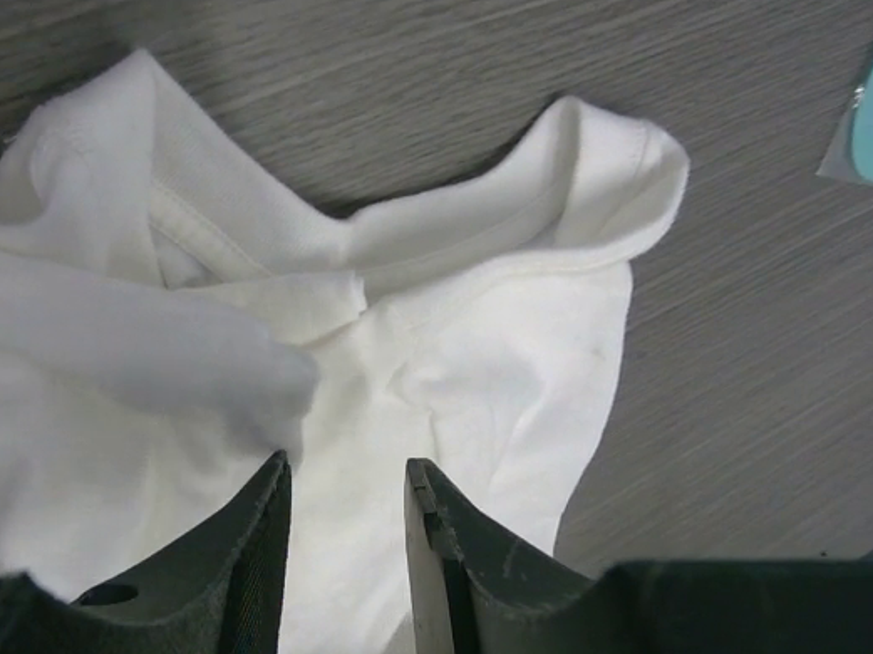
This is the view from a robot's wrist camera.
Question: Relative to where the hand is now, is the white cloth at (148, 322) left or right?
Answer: left

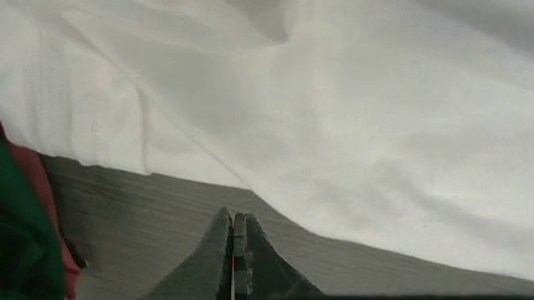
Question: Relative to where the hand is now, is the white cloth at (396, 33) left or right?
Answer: right

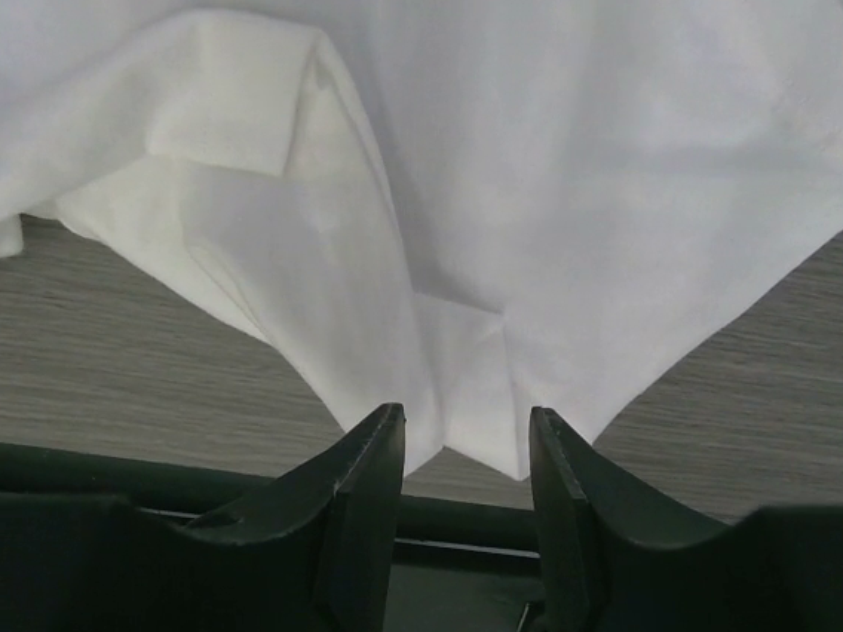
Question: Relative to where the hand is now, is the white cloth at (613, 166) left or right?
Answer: right

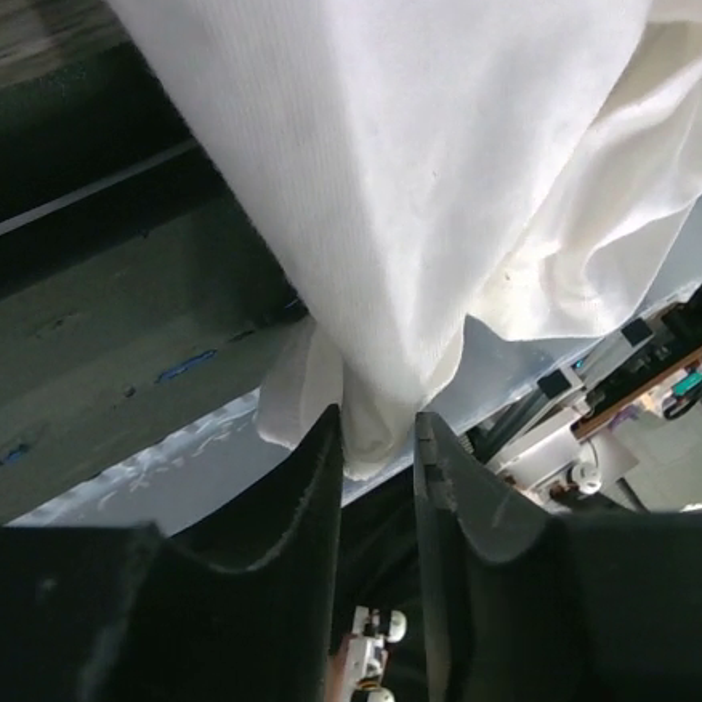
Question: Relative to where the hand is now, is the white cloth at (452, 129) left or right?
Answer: right

